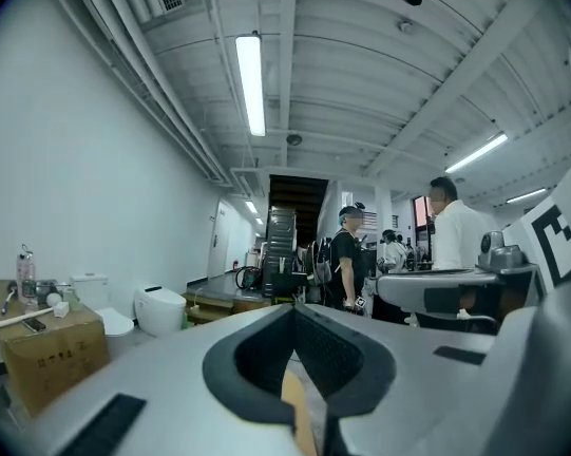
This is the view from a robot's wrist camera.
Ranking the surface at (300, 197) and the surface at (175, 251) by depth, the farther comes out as the surface at (300, 197).
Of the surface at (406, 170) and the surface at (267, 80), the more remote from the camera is the surface at (406, 170).
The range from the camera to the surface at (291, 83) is 1.3 metres.
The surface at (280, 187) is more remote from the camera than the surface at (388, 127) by 1.7 metres.
